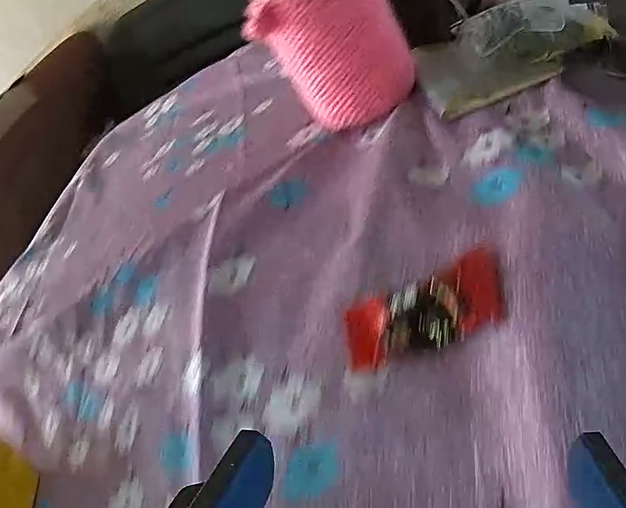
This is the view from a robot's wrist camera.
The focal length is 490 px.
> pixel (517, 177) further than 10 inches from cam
No
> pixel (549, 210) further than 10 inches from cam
No
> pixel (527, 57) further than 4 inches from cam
Yes
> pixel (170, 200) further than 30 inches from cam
No
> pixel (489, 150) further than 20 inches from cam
No
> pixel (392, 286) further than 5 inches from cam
Yes
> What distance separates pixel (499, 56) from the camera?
Around 10.2 inches
